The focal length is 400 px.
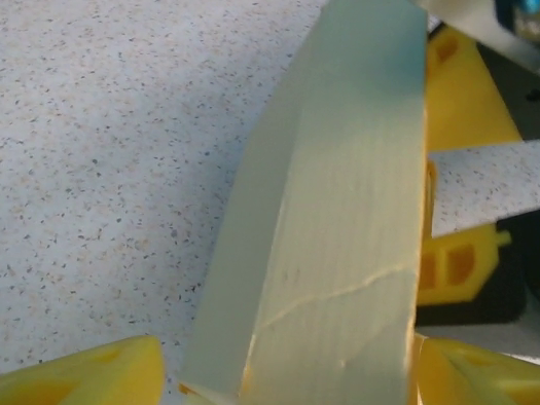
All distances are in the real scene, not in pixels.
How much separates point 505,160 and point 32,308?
12.64 inches

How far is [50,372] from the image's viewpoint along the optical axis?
0.073 meters

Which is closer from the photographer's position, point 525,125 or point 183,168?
point 525,125

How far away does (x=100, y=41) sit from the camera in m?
0.343

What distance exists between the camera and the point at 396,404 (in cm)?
7.9

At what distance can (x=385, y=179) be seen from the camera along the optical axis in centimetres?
10.2

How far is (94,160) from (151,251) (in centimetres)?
8.5

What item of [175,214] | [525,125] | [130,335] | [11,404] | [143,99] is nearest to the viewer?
[11,404]

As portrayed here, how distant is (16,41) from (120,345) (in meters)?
0.362

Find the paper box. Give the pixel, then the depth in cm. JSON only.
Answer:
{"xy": [335, 223], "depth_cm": 10.1}

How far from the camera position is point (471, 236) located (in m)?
0.102

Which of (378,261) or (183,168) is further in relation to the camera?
(183,168)

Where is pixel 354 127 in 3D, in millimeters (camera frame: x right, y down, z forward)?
(24, -21, 113)

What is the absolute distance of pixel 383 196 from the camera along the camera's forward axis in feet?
0.328

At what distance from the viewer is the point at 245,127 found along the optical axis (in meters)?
0.295

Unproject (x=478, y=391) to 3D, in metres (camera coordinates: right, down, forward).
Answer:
(0.034, 0.031, 0.063)

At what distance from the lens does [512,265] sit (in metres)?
0.090

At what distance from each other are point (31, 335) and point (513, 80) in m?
0.272
